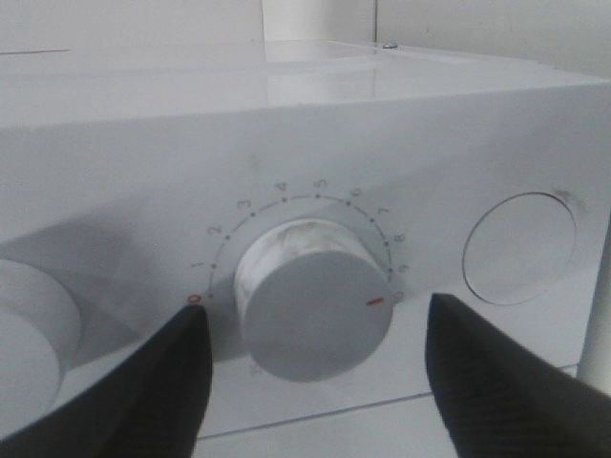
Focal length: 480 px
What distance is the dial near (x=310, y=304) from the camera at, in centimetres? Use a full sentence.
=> From the viewpoint of this photo, the dial near (x=310, y=304) is 11.0 cm away.
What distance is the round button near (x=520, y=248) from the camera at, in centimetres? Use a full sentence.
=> From the viewpoint of this photo, the round button near (x=520, y=248) is 13.4 cm away.
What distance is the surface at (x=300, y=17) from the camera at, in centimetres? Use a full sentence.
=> From the viewpoint of this photo, the surface at (x=300, y=17) is 58.6 cm away.
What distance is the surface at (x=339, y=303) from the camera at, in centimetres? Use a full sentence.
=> From the viewpoint of this photo, the surface at (x=339, y=303) is 11.1 cm away.
